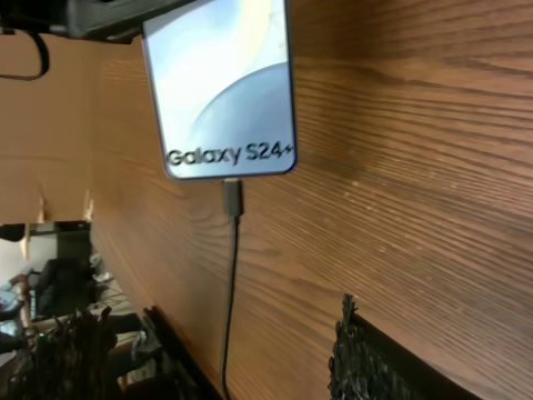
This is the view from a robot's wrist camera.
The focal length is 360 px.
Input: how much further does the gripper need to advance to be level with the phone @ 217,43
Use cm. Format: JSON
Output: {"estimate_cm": 12.0}
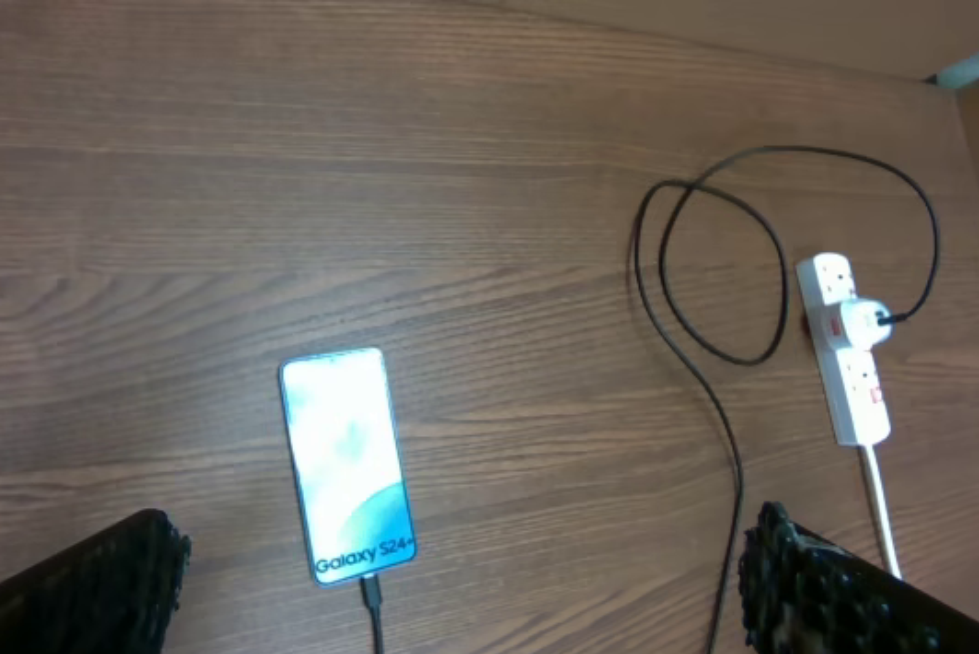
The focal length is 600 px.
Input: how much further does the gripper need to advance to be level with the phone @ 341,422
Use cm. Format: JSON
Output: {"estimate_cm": 28.8}
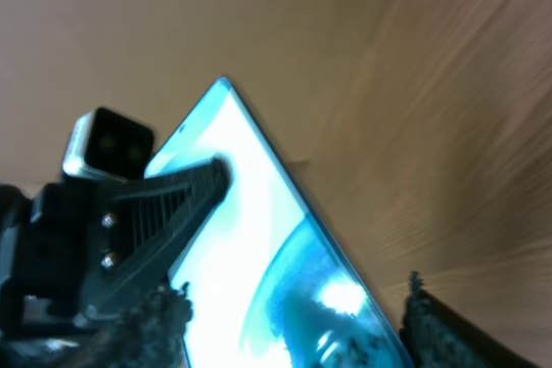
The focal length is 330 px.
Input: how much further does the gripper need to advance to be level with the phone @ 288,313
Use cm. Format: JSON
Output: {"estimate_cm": 0.7}
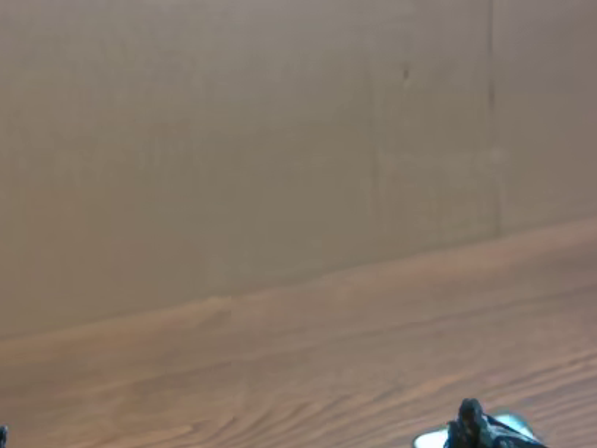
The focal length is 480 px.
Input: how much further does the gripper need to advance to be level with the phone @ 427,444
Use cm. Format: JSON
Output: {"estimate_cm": 17.1}
